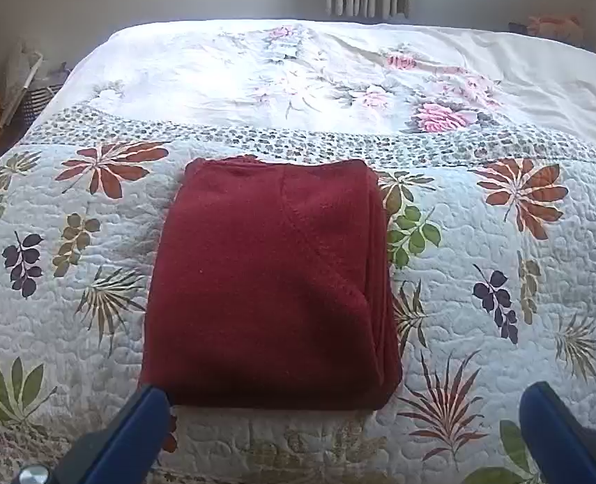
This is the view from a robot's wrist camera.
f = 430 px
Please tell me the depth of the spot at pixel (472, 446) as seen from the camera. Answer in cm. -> 34.9 centimeters.
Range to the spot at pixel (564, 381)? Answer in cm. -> 43.4 centimeters.
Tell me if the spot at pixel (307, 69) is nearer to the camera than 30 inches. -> No.
